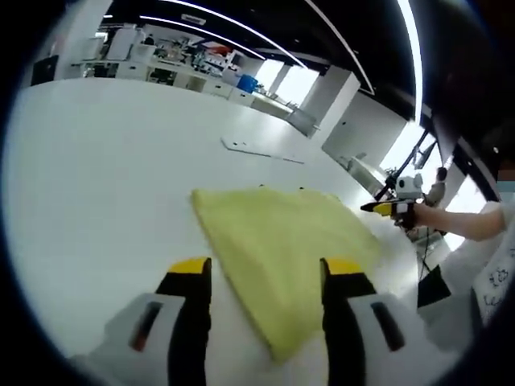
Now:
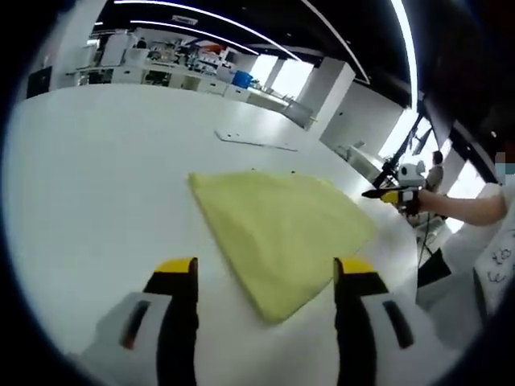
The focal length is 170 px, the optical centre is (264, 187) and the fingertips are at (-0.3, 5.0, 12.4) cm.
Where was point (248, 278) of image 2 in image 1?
[253, 306]
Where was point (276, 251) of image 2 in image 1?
[282, 277]
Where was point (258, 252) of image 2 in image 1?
[265, 279]
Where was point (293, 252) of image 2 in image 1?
[299, 278]
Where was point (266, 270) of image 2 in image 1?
[273, 300]
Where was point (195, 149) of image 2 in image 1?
[199, 159]
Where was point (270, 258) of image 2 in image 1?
[276, 283]
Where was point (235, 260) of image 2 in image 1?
[239, 286]
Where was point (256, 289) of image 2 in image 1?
[261, 318]
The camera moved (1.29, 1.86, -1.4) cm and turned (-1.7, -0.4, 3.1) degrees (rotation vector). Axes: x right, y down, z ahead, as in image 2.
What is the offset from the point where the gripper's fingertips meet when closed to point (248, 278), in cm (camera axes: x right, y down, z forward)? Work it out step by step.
Same point in image 1: (253, 306)
Lens distortion: too large to triangulate
Estimated depth: about 14.2 cm
Right of the camera: about -1.5 cm
Down from the camera: about 8.5 cm
From the fingertips = (right, down, depth) - fingertips = (-1.5, 8.5, 14.2) - (-0.3, 5.0, 12.4) = (-1.2, 3.5, 1.8) cm
Between the fingers? no
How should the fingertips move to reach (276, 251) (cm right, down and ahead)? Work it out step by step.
Same point in image 1: (282, 277)
Lens distortion: too large to triangulate
Estimated depth: about 18.3 cm
Right of the camera: about 1.3 cm
Down from the camera: about 7.2 cm
From the fingertips = (right, down, depth) - fingertips = (1.3, 7.2, 18.3) - (-0.3, 5.0, 12.4) = (1.6, 2.2, 5.9) cm
Between the fingers? no
